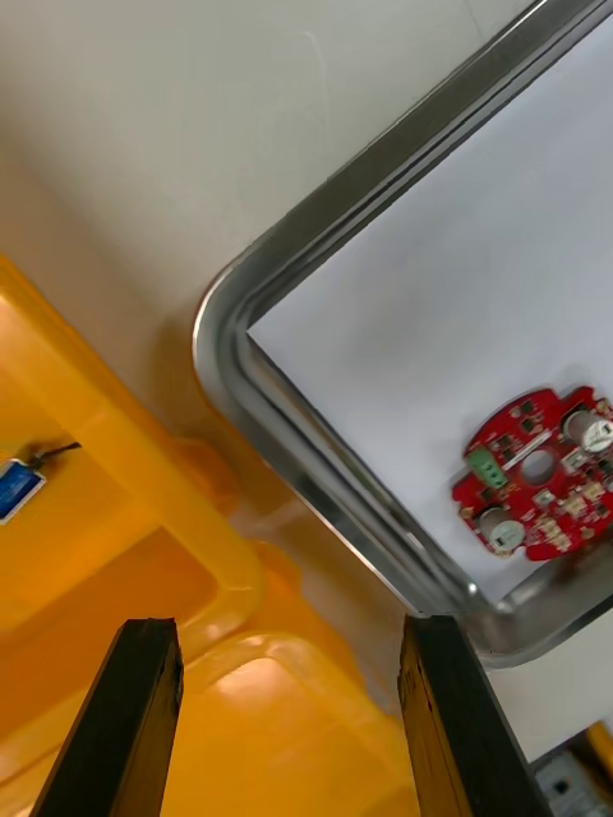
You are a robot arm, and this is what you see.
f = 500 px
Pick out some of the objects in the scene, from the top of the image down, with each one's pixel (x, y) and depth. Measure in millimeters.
white paper sheet: [488, 282], 218 mm
yellow plastic bin: [129, 480], 152 mm
red circuit board: [561, 515], 255 mm
silver metal tray: [562, 596], 271 mm
yellow plastic bin: [268, 725], 293 mm

